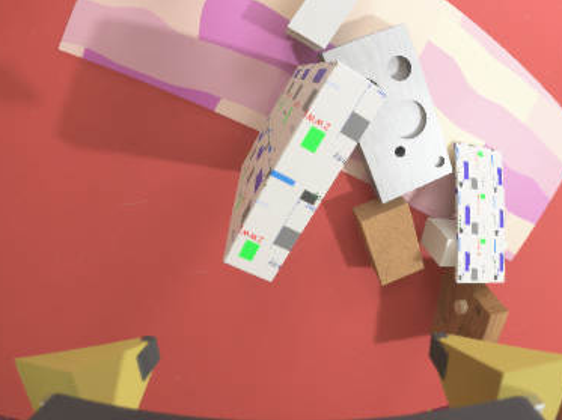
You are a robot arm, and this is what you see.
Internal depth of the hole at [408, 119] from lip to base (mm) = 6
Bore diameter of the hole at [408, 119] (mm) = 44
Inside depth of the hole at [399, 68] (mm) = 13
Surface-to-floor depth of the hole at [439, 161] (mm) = 6
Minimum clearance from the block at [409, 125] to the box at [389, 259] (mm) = 6
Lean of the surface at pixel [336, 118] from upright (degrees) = 90
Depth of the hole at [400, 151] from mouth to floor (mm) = 21
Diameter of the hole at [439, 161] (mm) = 15
